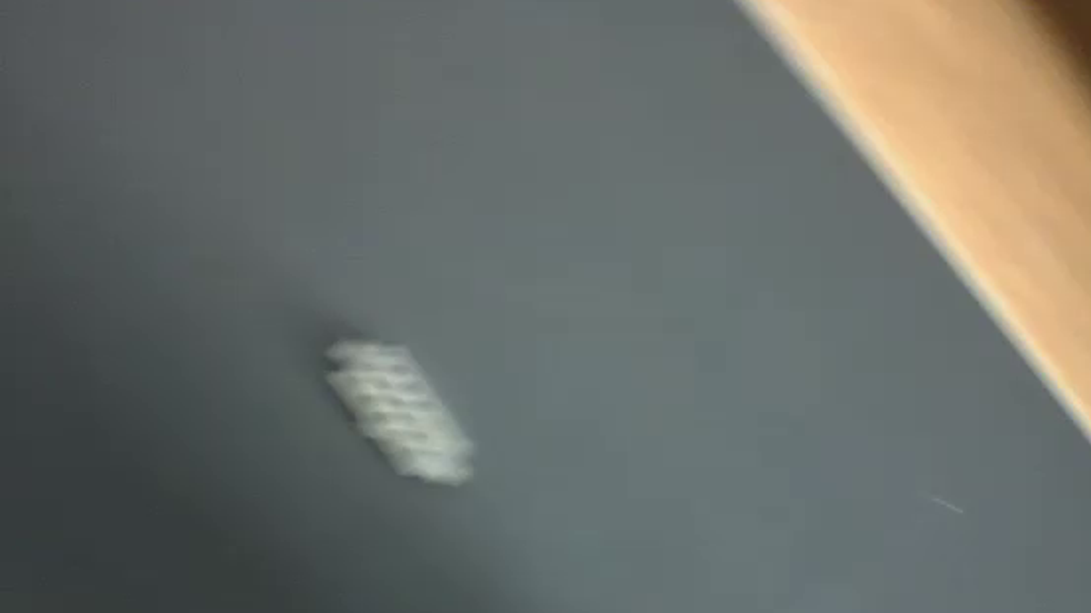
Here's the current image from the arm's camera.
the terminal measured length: 1.4 in
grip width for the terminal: 0.7 in
